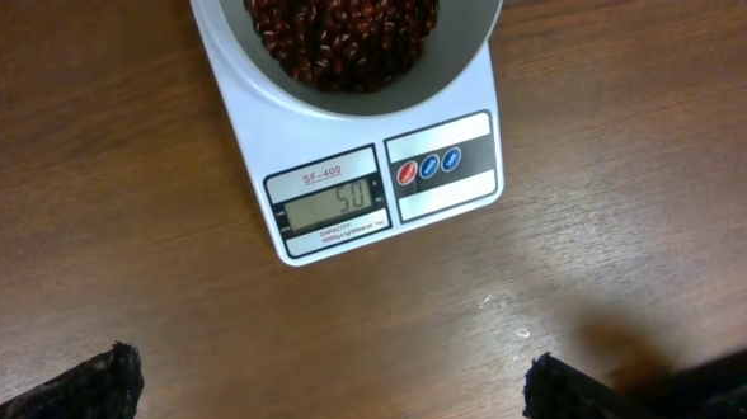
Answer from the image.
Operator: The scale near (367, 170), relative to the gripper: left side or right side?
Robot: Right.
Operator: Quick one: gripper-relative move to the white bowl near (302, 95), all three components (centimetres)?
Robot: Left 1.6 centimetres; up 4.5 centimetres; forward 11.5 centimetres.
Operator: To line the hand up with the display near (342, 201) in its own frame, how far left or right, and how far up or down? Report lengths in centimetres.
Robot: Right 0.1 centimetres; down 2.3 centimetres.
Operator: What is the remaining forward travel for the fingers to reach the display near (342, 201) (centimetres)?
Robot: About 16.1 centimetres.
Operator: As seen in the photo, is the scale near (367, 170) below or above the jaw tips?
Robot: Above.
